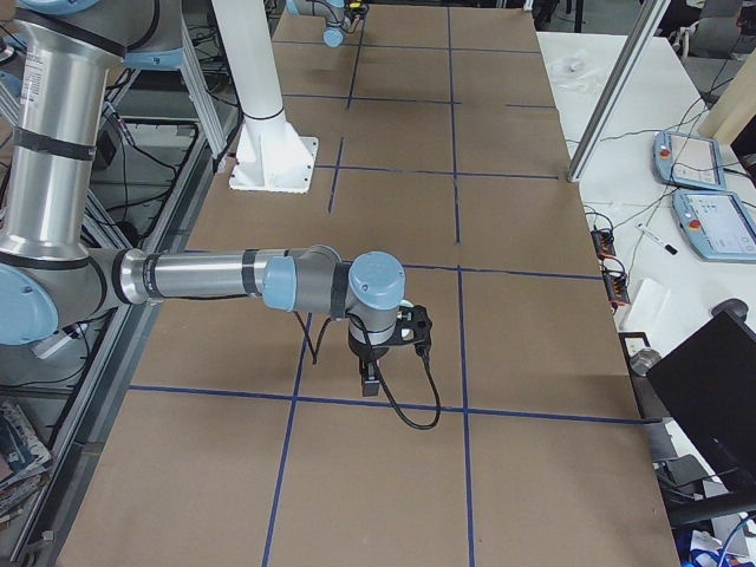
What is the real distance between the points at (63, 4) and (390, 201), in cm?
98.9
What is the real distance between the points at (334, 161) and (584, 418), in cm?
107.9
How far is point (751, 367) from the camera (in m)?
0.734
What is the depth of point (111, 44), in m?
0.547
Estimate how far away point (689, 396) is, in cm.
88.2
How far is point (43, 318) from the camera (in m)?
0.572
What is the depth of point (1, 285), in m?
0.551
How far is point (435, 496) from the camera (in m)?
0.906
